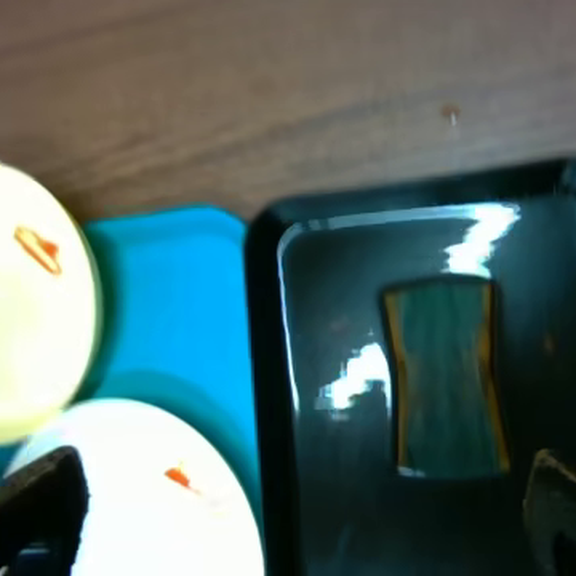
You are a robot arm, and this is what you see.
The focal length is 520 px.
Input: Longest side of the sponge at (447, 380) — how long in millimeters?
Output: 108 millimeters
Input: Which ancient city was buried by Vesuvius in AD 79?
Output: Pompeii
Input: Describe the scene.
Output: A glossy black tray and a bright blue tray sit side by side on a brown wooden surface. The black one holds a sponge with a dark green top and yellowish sides, while two pale round plates with orange-red bits on them are at the left. Dark gripper fingers show at the lower edges.
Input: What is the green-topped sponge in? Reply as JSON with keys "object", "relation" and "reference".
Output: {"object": "green-topped sponge", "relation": "in", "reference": "black tray"}
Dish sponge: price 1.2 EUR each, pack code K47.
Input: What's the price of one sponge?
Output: 1.2 EUR
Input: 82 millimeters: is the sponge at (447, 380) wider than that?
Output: No
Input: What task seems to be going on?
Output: The robot seems to be cleaning dirty plates with a sponge.
